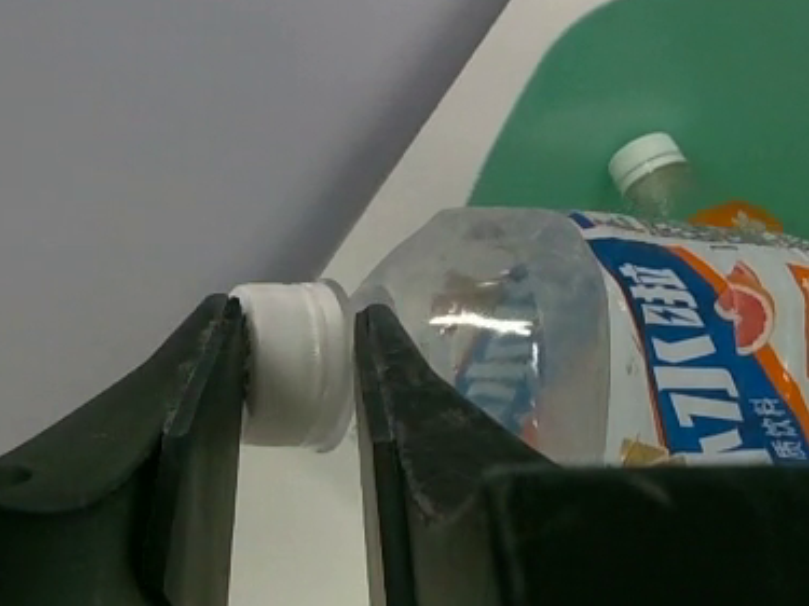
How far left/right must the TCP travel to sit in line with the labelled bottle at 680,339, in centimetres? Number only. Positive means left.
-7.4
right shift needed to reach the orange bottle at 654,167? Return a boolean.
true
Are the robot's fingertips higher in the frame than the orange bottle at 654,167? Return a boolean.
false
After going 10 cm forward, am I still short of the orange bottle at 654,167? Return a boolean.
true
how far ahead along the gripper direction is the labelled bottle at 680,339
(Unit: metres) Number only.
0.006
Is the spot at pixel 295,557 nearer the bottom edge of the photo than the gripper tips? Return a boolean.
true
